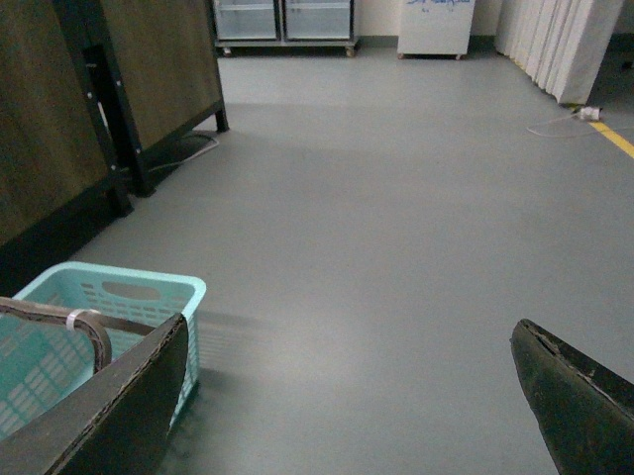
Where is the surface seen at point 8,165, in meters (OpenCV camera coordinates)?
(-0.636, -0.158, 0.804)

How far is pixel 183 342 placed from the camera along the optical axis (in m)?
0.096

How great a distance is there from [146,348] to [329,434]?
59.1 centimetres

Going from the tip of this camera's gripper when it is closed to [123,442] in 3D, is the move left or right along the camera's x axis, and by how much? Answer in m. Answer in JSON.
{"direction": "left", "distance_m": 0.043}

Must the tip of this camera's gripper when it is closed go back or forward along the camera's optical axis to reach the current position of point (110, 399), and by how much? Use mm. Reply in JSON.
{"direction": "back", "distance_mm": 32}

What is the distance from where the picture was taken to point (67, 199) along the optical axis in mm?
944

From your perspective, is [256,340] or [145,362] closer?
[145,362]

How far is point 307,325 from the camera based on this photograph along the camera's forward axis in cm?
78.9

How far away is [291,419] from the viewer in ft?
2.055

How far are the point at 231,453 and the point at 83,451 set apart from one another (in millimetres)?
599

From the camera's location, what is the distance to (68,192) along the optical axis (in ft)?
3.100

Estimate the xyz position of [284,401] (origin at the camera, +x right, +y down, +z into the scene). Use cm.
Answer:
(-5.4, 26.4, 65.3)

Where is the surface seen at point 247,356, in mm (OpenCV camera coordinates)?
(-129, 211, 726)

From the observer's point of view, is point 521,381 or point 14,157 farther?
point 14,157

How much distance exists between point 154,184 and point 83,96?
0.404 metres

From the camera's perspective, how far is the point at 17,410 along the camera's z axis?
0.561 m

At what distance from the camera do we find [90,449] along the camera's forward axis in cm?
6.3

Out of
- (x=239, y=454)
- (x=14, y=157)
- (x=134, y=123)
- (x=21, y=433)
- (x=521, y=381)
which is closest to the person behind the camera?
(x=21, y=433)

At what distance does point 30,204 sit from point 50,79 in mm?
285

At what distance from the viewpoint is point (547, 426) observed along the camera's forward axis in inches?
3.38

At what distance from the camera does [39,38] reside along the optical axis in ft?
2.795

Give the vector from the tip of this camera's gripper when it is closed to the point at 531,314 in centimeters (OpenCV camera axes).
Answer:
(42.4, 12.3, 69.1)

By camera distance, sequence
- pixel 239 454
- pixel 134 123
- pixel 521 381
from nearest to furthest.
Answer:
1. pixel 521 381
2. pixel 239 454
3. pixel 134 123

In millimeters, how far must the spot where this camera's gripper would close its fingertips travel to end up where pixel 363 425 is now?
582

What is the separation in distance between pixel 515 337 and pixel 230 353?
2.276ft

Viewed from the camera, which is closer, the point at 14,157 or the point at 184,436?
the point at 184,436

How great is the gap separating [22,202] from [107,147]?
0.285 meters
